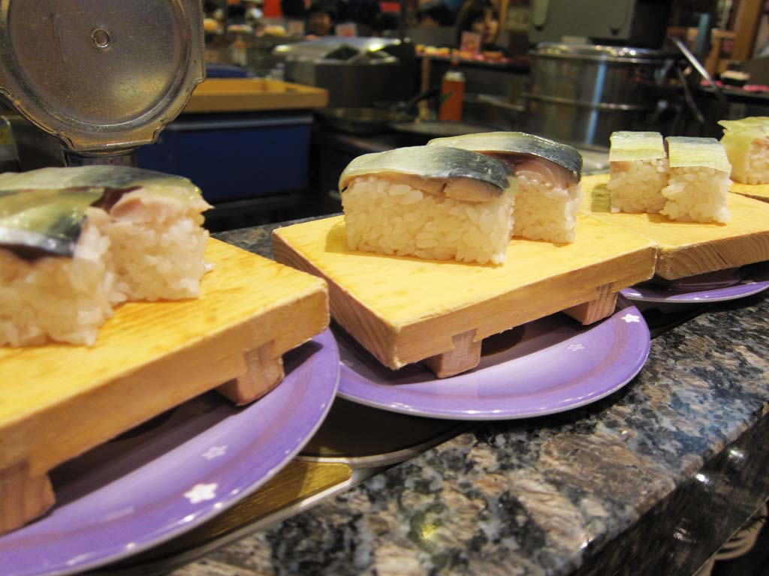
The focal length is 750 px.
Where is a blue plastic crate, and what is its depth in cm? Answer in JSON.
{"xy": [235, 154], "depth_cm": 77.6}
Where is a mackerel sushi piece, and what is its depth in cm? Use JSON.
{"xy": [428, 204], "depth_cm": 29.9}
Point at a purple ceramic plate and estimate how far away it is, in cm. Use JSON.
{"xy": [510, 370], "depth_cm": 29.6}
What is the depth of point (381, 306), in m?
0.276
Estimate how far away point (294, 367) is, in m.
0.276
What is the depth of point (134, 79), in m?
0.313
